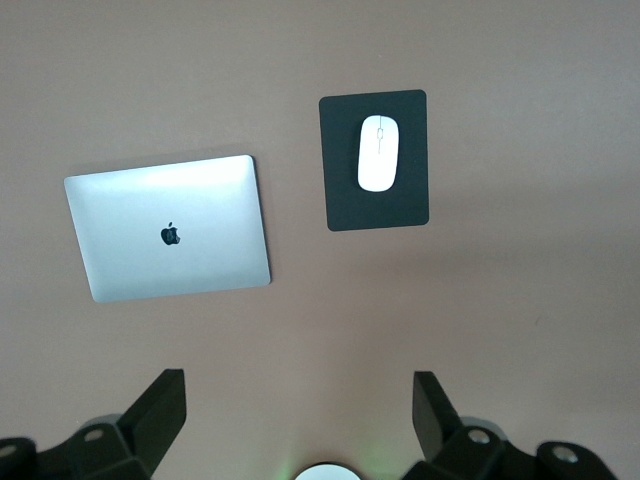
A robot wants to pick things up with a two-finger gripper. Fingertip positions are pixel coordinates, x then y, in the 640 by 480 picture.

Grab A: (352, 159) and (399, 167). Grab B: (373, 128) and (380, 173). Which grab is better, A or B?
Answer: A

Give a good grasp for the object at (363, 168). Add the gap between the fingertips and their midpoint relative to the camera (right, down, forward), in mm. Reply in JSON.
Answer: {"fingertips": [[351, 153], [401, 154]], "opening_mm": 77, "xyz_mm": [83, -140, 602]}

